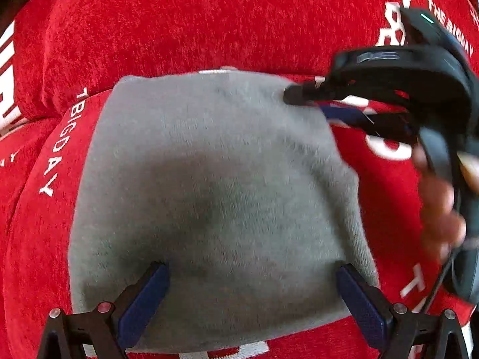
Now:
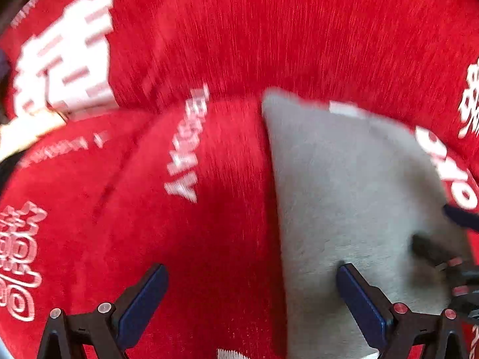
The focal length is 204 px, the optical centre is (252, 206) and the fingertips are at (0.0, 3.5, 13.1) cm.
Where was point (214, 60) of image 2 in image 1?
[82, 62]
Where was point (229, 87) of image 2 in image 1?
[100, 81]
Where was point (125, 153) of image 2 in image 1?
[28, 164]
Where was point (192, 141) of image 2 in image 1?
[64, 141]
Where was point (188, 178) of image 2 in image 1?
[52, 177]
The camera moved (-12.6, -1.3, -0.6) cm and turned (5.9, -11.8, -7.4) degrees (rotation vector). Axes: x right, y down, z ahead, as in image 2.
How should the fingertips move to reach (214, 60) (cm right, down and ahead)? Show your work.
In image 1: (82, 62)
Lens distortion: too large to triangulate
Depth ≈ 22.9 cm
Right of the camera ≈ -5.3 cm
Down from the camera ≈ -20.5 cm
Offset = (right, down, depth) - fingertips = (-5.3, -20.5, 22.9) - (0.0, 3.5, 13.1) = (-5.3, -24.0, 9.8) cm
Between the fingers? no
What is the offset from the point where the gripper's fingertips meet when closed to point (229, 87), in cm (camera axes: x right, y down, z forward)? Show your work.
In image 1: (100, 81)
Lens distortion: too large to triangulate
Depth ≈ 26.9 cm
Right of the camera ≈ -3.4 cm
Down from the camera ≈ -17.9 cm
Offset = (right, down, depth) - fingertips = (-3.4, -17.9, 26.9) - (0.0, 3.5, 13.1) = (-3.4, -21.4, 13.8) cm
Between the fingers? no
